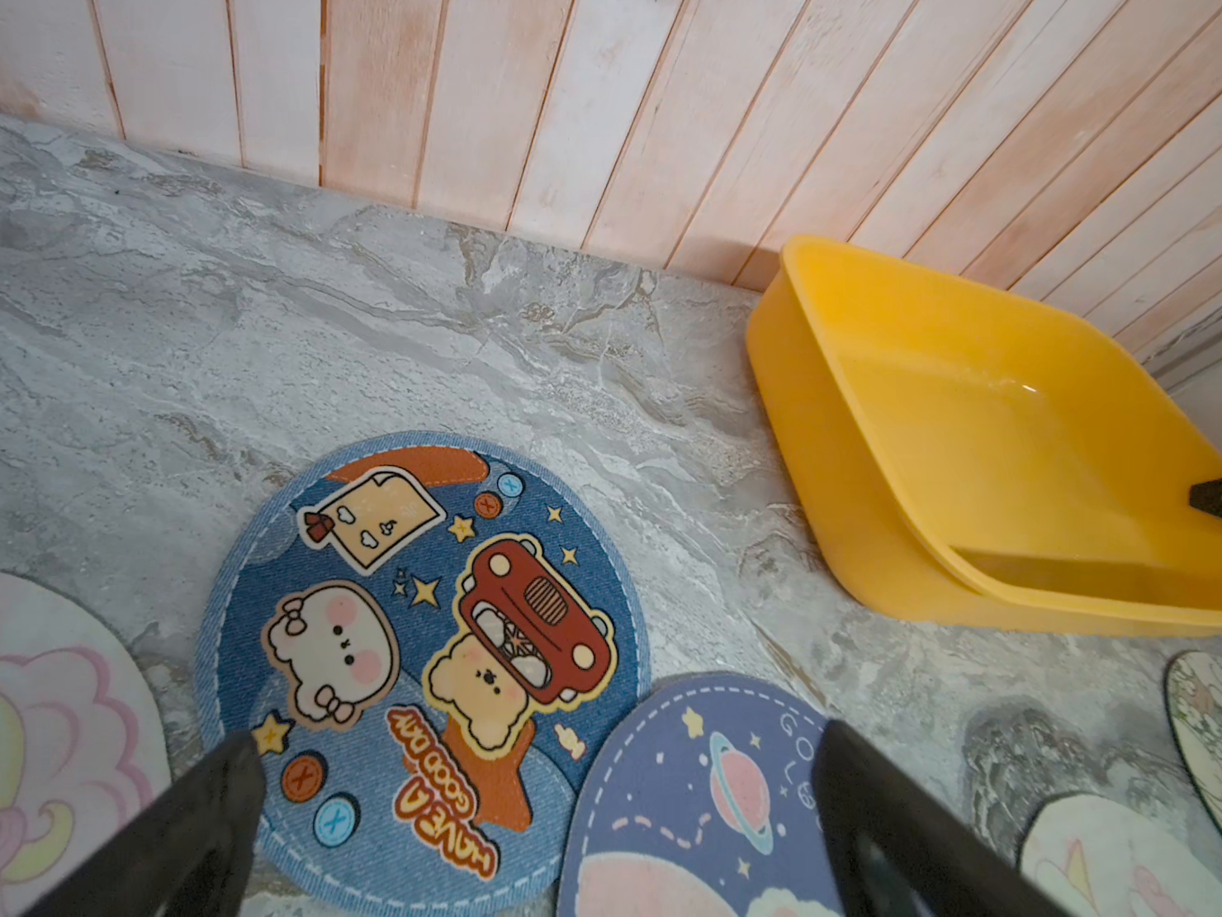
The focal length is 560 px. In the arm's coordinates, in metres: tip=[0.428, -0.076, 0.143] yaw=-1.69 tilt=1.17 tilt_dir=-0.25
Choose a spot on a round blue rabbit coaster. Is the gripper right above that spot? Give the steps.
Round blue rabbit coaster: at (423, 633)
Spot straight below the gripper: (427, 830)
Error right in the image ≈ -0.009 m
Error up in the image ≈ 0.062 m
Image right, in the arm's axes = (cos(yaw), sin(yaw)) = (cos(-1.69), sin(-1.69)) = (-0.119, -0.993)
Image up, in the arm's axes = (-sin(yaw), cos(yaw)) = (0.993, -0.119)
Move = error right × image right + error up × image up = -0.009 × (-0.119, -0.993) + 0.062 × (0.993, -0.119) = (0.063, 0.002) m
Goal = tip + move = (0.428, -0.076) + (0.063, 0.002) = (0.491, -0.074) m
Distance to move = √(0.063² + 0.002²) = 0.063 m
Lined up (within 0.02 m)? 0.063 ≥ 0.02, so no
